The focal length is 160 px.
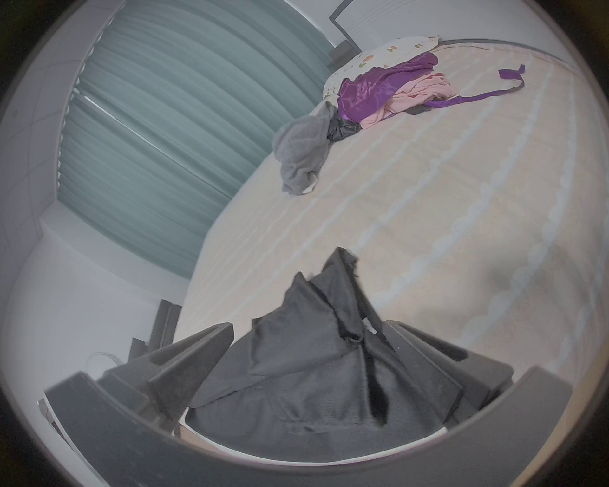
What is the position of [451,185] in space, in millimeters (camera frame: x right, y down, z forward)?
(170, -66, 144)

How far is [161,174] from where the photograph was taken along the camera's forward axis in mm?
1236

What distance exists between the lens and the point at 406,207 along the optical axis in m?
0.178

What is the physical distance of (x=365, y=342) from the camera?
0.415ft

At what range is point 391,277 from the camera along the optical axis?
0.512 feet

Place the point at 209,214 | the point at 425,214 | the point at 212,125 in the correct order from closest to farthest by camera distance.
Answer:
the point at 425,214 → the point at 212,125 → the point at 209,214

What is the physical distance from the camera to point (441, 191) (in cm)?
15.1

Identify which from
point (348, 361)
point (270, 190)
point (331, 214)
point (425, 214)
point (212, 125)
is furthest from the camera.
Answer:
point (212, 125)

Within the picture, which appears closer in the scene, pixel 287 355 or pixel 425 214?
pixel 425 214

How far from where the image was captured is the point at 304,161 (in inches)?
14.14

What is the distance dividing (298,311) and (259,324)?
8.0 centimetres

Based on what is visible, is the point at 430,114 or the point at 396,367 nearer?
the point at 396,367

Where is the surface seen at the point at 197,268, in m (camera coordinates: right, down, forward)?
(-0.721, 0.168, 0.993)

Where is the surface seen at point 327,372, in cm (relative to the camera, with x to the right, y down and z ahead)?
(2.4, 13.0, 13.8)

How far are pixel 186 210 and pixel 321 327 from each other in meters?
1.947

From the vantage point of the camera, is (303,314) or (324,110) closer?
(303,314)

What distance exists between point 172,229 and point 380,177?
220.7 cm

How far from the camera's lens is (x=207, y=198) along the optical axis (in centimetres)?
151.5

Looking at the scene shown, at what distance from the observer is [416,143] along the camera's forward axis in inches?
8.08

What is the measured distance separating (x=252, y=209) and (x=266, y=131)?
1048mm

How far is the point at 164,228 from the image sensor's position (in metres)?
1.610

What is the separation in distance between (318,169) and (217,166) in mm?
1392

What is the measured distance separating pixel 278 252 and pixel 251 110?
1.417 metres
